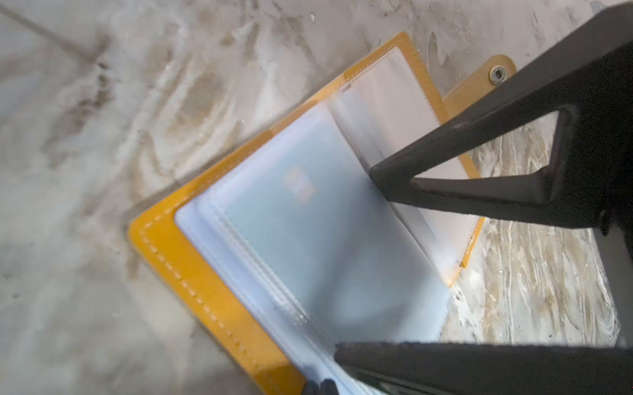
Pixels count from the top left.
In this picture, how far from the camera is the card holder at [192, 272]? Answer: That's 8.5cm.
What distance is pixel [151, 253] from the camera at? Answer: Somewhere near 8.3cm.
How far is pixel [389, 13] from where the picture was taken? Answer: It's 18.3cm away.
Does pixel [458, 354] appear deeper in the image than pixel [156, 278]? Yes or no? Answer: No
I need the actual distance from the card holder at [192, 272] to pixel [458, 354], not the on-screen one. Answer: Straight line: 7.0cm.
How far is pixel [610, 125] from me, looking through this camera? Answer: Roughly 8.7cm.
